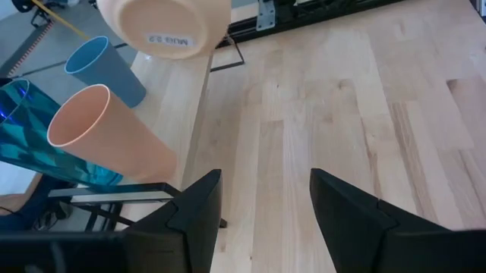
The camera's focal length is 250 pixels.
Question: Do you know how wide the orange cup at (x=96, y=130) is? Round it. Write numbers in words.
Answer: Seven centimetres

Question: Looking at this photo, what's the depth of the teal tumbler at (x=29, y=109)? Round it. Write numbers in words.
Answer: Twenty-five centimetres

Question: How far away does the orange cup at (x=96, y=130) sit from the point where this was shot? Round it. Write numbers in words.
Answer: Twenty-three centimetres

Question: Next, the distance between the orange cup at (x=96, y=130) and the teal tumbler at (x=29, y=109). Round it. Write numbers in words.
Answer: Nine centimetres

